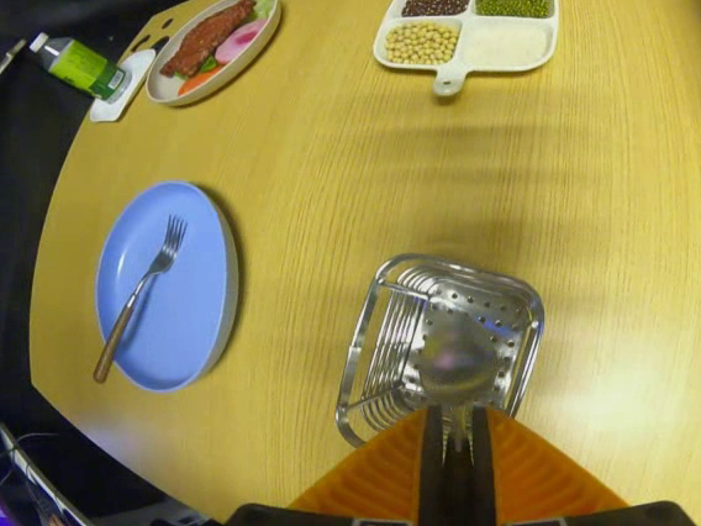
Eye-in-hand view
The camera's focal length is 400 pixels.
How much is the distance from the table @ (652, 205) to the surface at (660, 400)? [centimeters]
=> Around 15.4 cm.
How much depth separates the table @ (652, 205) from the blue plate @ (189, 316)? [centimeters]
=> By about 13.4 cm.
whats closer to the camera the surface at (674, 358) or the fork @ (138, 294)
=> The surface at (674, 358) is in front.
